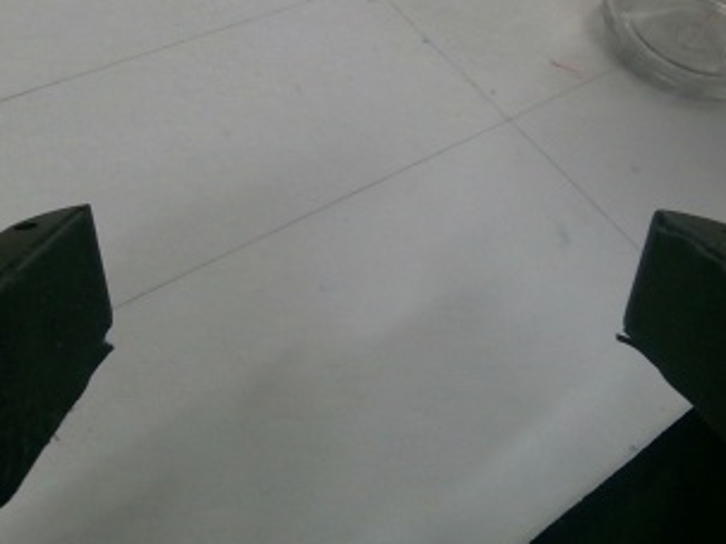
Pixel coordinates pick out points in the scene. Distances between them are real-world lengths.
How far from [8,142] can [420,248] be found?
134 millimetres

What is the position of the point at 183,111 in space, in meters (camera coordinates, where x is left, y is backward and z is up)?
(0.061, -0.172, 0.054)

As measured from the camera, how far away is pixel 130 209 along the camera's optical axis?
150mm

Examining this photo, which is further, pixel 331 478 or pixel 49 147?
pixel 49 147

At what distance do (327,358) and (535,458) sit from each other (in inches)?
2.27

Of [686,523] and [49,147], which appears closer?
[686,523]

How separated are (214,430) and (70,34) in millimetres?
157

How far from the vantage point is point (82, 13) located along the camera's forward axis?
0.190 m

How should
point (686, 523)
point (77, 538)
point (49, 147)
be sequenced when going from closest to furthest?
point (77, 538), point (686, 523), point (49, 147)

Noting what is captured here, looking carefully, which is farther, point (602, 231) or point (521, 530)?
point (602, 231)

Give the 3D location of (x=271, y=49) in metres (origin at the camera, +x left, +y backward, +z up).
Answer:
(0.034, -0.192, 0.084)

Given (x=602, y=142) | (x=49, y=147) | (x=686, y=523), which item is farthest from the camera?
(x=602, y=142)

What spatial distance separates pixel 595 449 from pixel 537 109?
4.74 inches

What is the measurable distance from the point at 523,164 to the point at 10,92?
0.175m

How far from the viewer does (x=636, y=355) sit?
0.149 meters

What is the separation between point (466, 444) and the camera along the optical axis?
0.130 metres

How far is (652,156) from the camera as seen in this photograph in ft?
0.620

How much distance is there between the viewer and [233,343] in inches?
5.30

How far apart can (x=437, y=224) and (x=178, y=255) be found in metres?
0.078

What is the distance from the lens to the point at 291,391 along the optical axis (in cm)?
13.1

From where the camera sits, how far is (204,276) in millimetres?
142

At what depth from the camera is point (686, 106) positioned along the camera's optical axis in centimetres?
20.4

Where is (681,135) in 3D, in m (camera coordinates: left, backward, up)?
(-0.117, -0.196, 0.050)
